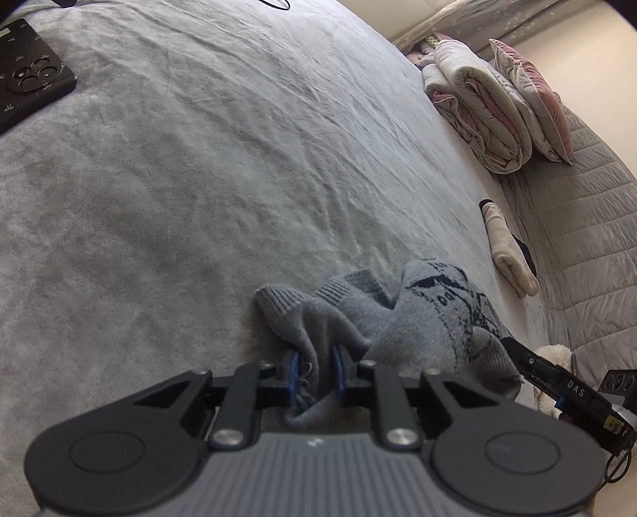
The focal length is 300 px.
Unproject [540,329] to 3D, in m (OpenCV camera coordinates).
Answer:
(0.647, 0.142, 0.664)

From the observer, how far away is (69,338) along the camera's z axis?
95 millimetres

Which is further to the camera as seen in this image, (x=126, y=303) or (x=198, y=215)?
(x=198, y=215)

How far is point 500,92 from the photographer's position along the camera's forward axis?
0.764m

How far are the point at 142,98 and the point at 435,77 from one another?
115.6 cm

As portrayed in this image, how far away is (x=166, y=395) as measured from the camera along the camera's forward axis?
76mm

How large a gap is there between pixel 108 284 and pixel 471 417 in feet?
0.490

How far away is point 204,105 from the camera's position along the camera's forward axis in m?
0.194

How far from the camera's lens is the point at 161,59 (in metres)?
0.178

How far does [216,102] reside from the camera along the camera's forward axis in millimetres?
203

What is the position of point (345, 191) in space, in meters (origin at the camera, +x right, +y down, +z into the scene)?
(0.029, -0.082, 0.268)

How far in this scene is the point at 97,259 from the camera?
114mm

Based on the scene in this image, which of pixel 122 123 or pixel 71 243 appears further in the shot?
pixel 122 123

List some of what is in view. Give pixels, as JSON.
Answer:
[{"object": "grey sweater", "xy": [418, 317]}]

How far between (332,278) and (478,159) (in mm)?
1106

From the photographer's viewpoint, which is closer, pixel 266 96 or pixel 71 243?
pixel 71 243

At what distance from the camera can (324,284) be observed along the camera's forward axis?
0.647 ft

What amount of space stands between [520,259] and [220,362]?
2.227 ft
